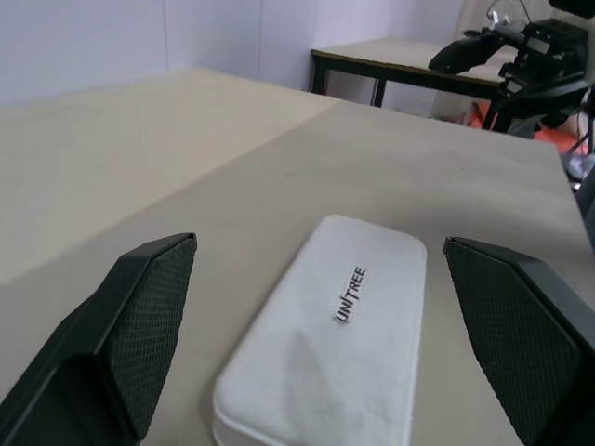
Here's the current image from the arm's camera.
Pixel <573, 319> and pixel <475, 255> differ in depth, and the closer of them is pixel <573, 319>.
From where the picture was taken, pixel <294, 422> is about fifteen centimetres away.
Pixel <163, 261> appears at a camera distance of eight centimetres.
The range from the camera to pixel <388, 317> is twenty-two centimetres.
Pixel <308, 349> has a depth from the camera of nineteen centimetres.
